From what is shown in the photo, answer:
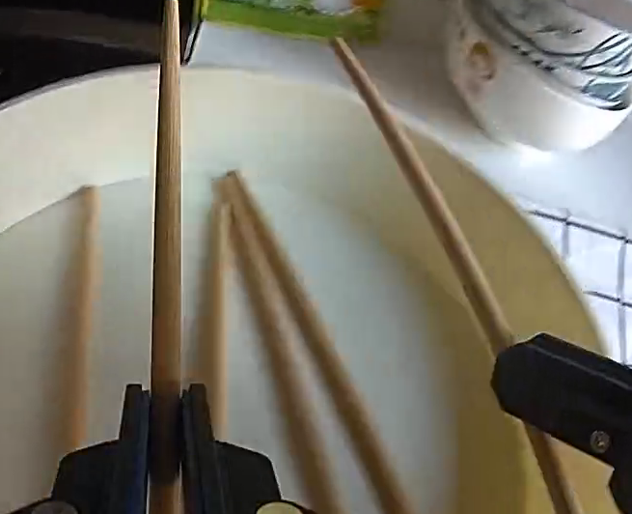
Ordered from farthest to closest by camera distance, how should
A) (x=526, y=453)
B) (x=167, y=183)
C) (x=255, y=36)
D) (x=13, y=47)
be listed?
1. (x=255, y=36)
2. (x=13, y=47)
3. (x=526, y=453)
4. (x=167, y=183)

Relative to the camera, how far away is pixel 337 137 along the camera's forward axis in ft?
0.820

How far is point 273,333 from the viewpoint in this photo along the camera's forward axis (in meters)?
0.229

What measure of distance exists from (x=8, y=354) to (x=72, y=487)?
13.5 centimetres

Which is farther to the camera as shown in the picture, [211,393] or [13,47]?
[13,47]

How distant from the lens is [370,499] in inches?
8.12

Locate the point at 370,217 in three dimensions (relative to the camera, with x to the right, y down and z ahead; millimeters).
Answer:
(25, -18, 272)

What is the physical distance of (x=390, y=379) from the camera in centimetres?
23.7

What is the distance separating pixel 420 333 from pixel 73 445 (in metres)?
0.148

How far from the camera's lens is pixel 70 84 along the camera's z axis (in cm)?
20.2

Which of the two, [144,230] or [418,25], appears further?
[418,25]

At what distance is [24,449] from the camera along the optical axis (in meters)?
0.179

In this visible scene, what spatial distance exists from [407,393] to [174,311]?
0.444 feet

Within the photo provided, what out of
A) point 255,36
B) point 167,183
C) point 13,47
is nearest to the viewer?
point 167,183

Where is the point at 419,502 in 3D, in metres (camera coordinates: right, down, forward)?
(0.044, 0.092, 0.212)

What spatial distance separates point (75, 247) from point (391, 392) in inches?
5.57

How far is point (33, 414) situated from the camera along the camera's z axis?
186 mm

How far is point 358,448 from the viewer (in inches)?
8.49

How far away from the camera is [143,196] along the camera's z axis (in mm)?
249

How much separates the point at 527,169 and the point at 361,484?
0.836ft

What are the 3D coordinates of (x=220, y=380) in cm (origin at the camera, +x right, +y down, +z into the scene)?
(-3.4, 4.6, 21.4)

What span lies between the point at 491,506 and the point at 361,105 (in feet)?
0.557

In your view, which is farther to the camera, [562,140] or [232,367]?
[562,140]
